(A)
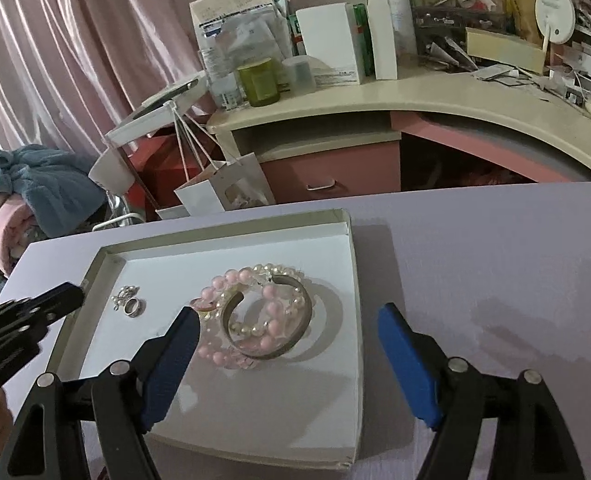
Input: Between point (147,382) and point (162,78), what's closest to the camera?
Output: Point (147,382)
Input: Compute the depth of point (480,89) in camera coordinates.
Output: 42.7 cm
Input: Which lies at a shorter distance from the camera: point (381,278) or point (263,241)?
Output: Point (381,278)
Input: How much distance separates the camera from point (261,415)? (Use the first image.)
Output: 15.9 cm
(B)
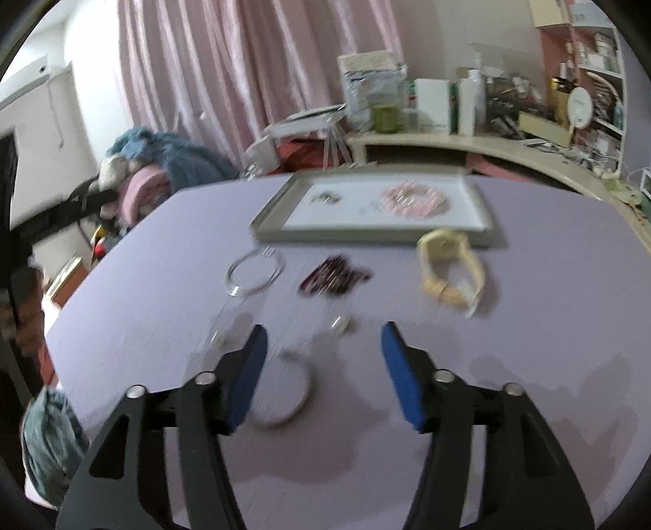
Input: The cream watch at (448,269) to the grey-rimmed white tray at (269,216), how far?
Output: 24.6 cm
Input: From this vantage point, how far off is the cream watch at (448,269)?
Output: 23.2 cm
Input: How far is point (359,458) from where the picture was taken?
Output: 12.5 cm
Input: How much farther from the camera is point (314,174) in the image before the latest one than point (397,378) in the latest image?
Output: 54.7 cm
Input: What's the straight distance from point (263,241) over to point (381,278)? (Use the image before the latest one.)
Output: 11.1 cm
